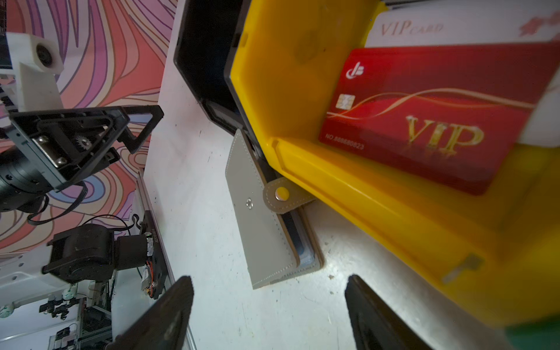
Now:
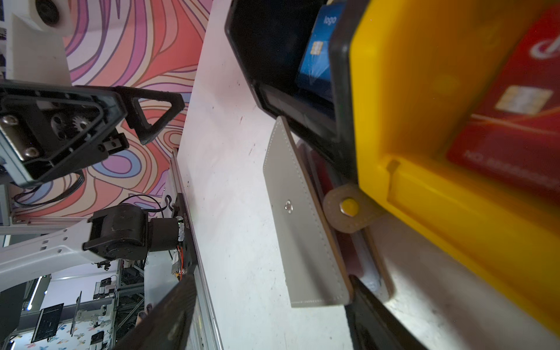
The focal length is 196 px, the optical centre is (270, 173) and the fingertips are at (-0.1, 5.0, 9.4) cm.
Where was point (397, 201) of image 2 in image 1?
[287, 168]
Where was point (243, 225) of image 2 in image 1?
[206, 223]
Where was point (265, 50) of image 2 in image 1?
[207, 74]
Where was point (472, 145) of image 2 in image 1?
[328, 130]
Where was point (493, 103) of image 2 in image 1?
[335, 104]
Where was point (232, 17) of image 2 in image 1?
[178, 53]
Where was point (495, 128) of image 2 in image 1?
[337, 119]
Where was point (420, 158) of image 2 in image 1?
[295, 139]
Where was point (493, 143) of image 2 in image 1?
[336, 128]
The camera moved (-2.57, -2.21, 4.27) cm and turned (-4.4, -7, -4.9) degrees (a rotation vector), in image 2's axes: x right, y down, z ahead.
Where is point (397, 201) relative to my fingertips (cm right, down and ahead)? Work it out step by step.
Same point in image 1: (287, 168)
Lens distortion: small
Without the rotation = (287, 168) rotated by (4.4, 7, 4.9) degrees = (313, 155)
Parallax in x = 313 - 397 = -84 px
Pixels from centre = 313 - 270 = 43 px
Depth = (focal length * move right - pixels from centre * move ahead) / parallax = (196 * (-2.57) - 43 * 4.27) / (-84) = (-503.72 - 183.61) / (-84) = -687.33 / (-84) = 8.2 cm
Right of the camera = (x - centre x) * depth / focal length = (397 - 270) * 8.2 / 196 = 5.3 cm
Down from the camera = (y - centre y) * depth / focal length = (201 - 173) * 8.2 / 196 = 1.2 cm
From the fingertips = (right, down, depth) - fingertips = (5.3, 1.2, 8.2) - (-0.1, 5.0, 9.4) = (5.4, -3.8, -1.2) cm
Would closing now pinch that exact spot? no
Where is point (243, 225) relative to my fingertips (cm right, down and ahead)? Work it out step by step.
Same point in image 1: (206, 223)
Lens distortion: small
Without the rotation = (206, 223) rotated by (4.4, 7, 4.9) degrees = (229, 202)
Parallax in y = 202 - 225 = -23 px
Pixels from centre = 202 - 173 = 29 px
Depth = (focal length * move down - pixels from centre * move ahead) / parallax = (196 * (-2.21) - 29 * 4.27) / (-23) = (-433.16 - 123.83) / (-23) = -556.99 / (-23) = 24.2 cm
Right of the camera: about -3.3 cm
Down from the camera: about 6.0 cm
From the fingertips = (right, down, depth) - fingertips = (-3.3, 6.0, 24.2) - (-0.1, 5.0, 9.4) = (-3.2, 1.0, 14.8) cm
Would closing now pinch that exact spot? no
